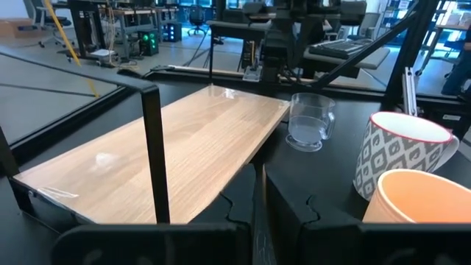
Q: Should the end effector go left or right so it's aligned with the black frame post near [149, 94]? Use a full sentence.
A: To reach the black frame post near [149, 94], the hand has to go left.
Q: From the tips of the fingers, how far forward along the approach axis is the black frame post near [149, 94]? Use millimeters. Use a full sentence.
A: The forward offset of the black frame post near [149, 94] from the gripper's fingertips along the tool axis is 17 millimeters.
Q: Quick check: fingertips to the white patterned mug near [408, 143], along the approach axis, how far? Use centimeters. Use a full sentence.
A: Moving straight along its axis, the tool tip reaches the level of the white patterned mug near [408, 143] after 13.7 centimeters.
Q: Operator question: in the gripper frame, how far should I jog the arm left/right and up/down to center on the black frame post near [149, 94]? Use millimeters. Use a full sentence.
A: The alignment correction needed for the black frame post near [149, 94] in gripper coordinates is 52 millimeters to the left and 34 millimeters up.
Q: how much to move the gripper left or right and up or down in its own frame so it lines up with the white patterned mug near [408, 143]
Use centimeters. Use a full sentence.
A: The sideways and vertical offset from the gripper's axis to the white patterned mug near [408, 143] is 17.1 centimeters to the right and 3.9 centimeters down.
